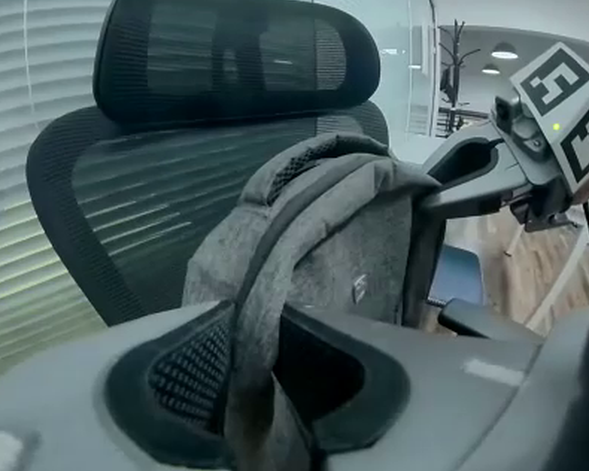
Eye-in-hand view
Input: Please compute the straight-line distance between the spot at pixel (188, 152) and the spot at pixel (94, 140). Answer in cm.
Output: 10.8 centimetres
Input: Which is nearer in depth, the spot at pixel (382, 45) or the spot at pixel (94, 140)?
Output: the spot at pixel (94, 140)
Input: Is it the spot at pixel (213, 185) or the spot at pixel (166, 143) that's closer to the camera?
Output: the spot at pixel (166, 143)
